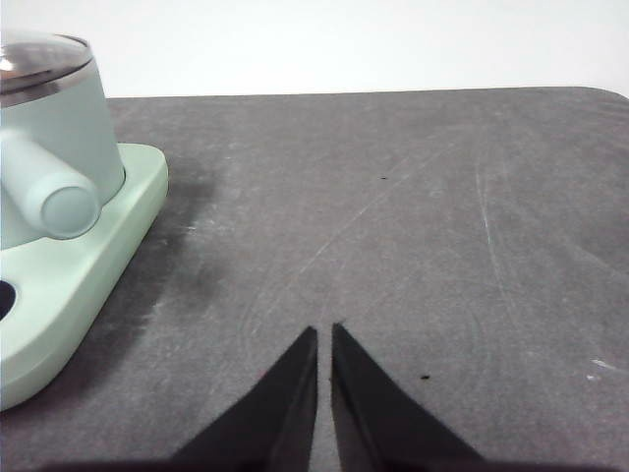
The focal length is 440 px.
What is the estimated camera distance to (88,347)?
10.61 inches

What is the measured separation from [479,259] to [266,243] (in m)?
0.165

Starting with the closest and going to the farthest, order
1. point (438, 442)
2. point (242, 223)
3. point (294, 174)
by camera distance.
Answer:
point (438, 442) → point (242, 223) → point (294, 174)

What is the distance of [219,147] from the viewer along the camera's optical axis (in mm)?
520

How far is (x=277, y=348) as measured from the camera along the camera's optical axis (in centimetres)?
26.7

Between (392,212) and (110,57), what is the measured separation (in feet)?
1.713

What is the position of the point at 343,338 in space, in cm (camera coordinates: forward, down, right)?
(11.1, 2.6, 0.5)

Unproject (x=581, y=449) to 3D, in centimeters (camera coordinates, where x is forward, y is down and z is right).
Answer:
(21.2, 10.3, 12.4)

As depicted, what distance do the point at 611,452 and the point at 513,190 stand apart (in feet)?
0.858

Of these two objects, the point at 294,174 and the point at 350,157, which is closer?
the point at 294,174

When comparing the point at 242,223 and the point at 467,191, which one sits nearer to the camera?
the point at 242,223

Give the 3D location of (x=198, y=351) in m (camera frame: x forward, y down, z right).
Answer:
(0.267, 0.070, -0.075)

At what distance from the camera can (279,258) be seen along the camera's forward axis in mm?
342

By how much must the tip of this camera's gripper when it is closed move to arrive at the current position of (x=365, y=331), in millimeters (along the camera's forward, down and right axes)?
(153, 31, 26)

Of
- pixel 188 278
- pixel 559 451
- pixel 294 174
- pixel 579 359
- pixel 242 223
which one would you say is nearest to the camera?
pixel 559 451

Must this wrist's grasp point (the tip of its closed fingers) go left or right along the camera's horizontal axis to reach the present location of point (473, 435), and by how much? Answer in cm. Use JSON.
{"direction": "right", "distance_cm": 7.3}

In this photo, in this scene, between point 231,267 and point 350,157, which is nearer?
point 231,267

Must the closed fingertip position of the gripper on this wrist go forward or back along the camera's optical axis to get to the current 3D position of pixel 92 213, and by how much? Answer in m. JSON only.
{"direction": "forward", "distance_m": 0.080}

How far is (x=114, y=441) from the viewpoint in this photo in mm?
220

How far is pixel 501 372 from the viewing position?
0.250 meters

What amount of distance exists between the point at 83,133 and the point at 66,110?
0.018 m

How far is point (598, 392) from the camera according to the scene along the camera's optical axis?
238mm

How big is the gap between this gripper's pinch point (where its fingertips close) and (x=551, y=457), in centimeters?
15.6

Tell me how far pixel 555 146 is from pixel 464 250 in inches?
9.76

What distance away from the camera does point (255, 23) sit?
637mm

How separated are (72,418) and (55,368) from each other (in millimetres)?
29

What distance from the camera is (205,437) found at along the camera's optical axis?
0.237ft
